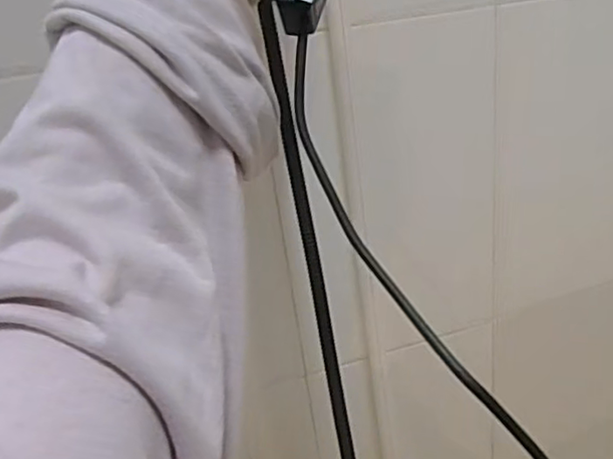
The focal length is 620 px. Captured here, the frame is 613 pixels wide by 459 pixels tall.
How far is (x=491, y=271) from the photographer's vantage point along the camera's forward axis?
2.487 ft

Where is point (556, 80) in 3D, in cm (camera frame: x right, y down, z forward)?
(28.9, -17.2, 68.3)

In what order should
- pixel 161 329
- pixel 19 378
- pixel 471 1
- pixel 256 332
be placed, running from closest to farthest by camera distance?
pixel 19 378 < pixel 161 329 < pixel 471 1 < pixel 256 332

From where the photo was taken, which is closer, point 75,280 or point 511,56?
point 75,280

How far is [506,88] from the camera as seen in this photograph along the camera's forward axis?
665mm

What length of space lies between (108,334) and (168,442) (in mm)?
40

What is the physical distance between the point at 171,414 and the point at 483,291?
24.77 inches

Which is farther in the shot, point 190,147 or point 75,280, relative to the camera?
point 190,147

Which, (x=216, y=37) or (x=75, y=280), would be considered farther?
(x=216, y=37)

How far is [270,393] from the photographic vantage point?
0.741 m

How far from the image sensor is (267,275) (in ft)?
2.230

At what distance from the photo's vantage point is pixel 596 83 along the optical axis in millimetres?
696

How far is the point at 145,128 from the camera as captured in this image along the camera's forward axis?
229mm

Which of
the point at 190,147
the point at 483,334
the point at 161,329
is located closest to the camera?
the point at 161,329

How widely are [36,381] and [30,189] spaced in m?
0.065

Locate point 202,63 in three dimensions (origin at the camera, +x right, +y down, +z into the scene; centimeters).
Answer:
(-4.0, -6.4, 23.9)

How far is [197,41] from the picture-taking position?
0.240 metres

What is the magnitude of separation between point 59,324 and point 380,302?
0.552 m

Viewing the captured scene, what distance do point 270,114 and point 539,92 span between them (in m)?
0.511

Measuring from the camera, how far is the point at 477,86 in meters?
0.651

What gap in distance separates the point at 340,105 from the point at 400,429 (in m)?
0.432

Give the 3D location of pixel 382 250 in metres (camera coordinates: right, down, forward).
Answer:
(0.086, 0.024, 0.694)

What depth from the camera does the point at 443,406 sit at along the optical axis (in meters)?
0.822
